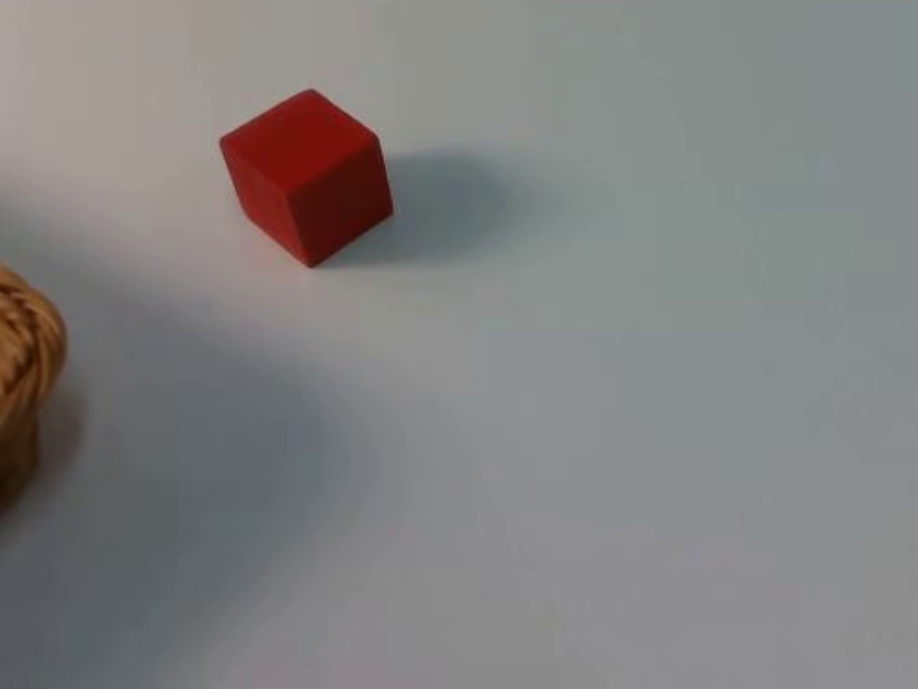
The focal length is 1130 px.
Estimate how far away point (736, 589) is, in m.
0.408
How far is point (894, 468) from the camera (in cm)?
44.0
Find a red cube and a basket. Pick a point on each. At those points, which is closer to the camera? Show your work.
Red cube: pixel (304, 162), depth: about 48.0 cm
Basket: pixel (30, 324), depth: about 40.4 cm
Compare the depths: 40.4 < 48.0
Closer to the camera: basket
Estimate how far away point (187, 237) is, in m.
0.522
